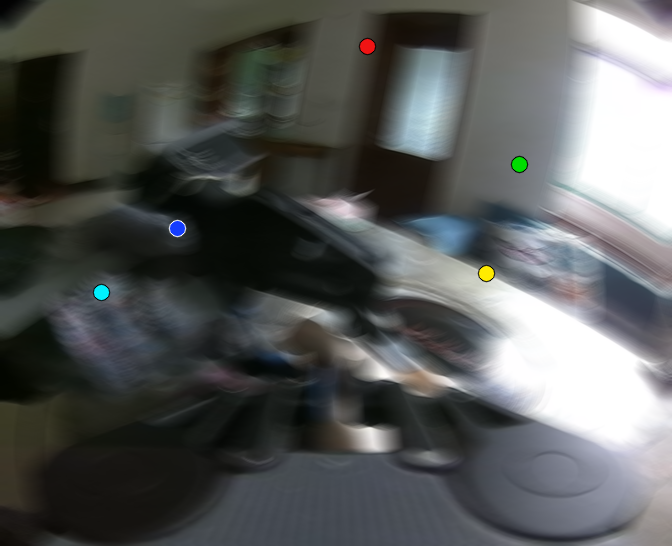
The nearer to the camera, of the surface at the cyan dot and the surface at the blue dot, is the surface at the cyan dot.
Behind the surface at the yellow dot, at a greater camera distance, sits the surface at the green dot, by one hundred three centimetres.
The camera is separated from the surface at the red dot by two hundred two centimetres.
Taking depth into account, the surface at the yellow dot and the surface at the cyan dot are sixty-four centimetres apart.
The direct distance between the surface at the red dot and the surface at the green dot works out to one hundred sixty centimetres.
